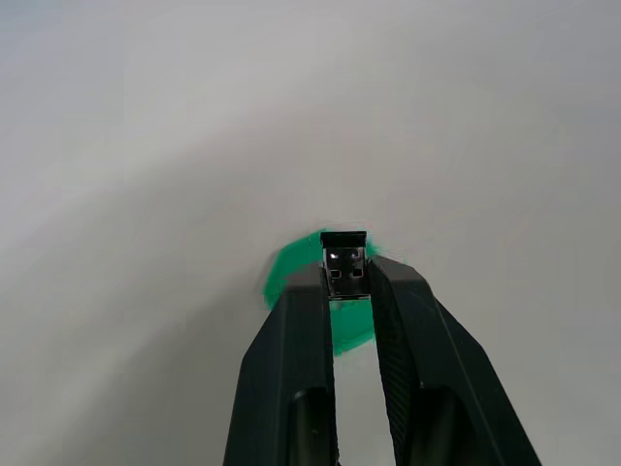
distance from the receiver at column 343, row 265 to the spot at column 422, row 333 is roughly four centimetres
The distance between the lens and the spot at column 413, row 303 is seven centimetres.
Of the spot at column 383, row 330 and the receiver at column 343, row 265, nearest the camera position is the spot at column 383, row 330.
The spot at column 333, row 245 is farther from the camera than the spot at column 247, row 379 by four centimetres.
